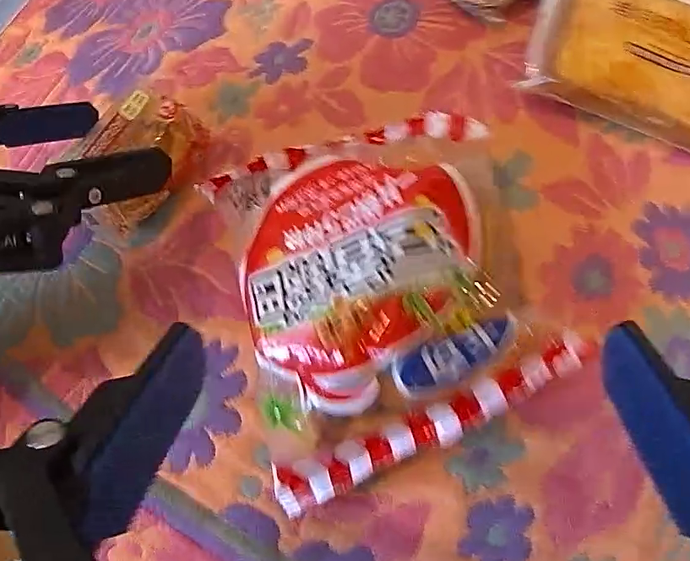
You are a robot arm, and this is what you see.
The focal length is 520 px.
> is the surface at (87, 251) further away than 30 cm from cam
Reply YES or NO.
NO
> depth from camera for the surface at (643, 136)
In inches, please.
The surface at (643, 136) sits about 7.9 in away.
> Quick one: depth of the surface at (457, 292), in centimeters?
About 14.4 cm.
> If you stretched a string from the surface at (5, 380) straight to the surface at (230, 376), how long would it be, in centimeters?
About 12.0 cm, straight-line.
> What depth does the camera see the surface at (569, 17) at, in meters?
Somewhere near 0.197 m.
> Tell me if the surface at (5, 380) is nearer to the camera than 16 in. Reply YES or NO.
YES
